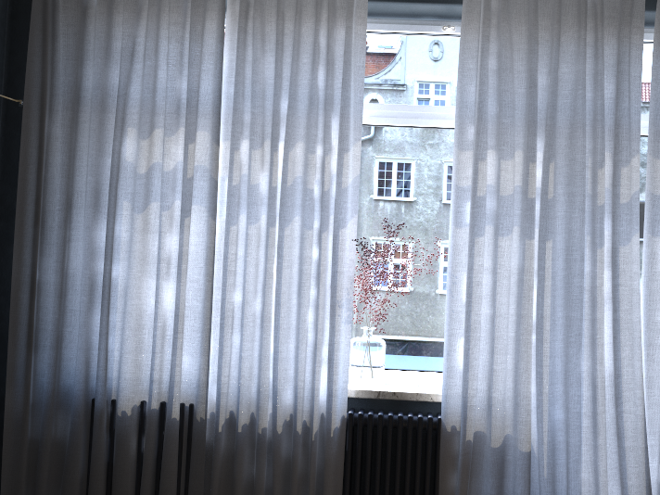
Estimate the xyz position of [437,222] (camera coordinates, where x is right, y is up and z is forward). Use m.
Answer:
(0.55, 0.13, 4.16)

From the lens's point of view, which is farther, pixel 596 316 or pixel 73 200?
pixel 73 200

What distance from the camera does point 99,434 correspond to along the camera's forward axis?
3.87 metres

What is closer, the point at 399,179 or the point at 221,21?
the point at 221,21

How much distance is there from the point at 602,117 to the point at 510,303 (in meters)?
0.95

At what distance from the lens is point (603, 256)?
11.9 ft

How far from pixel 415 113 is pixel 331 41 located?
62cm

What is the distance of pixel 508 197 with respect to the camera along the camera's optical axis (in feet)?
12.2

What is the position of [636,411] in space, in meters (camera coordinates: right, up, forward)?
(1.37, -0.73, 3.61)

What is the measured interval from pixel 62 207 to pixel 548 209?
7.40 ft

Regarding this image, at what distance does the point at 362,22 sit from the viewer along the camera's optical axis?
3.85m

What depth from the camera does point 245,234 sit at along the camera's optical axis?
3855 millimetres

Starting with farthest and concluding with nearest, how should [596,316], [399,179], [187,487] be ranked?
1. [399,179]
2. [187,487]
3. [596,316]

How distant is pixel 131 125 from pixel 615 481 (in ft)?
9.13

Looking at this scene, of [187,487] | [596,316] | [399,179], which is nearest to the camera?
[596,316]

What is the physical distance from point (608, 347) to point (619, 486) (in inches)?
24.5

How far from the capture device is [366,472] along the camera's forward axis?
3775mm

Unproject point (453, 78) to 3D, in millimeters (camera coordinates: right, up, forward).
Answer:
(634, 866, 4185)

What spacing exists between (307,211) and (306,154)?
0.89ft

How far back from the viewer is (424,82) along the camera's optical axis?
420cm

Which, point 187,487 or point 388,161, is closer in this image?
point 187,487

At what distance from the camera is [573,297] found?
3646mm

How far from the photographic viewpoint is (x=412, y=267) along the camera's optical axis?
4162 millimetres
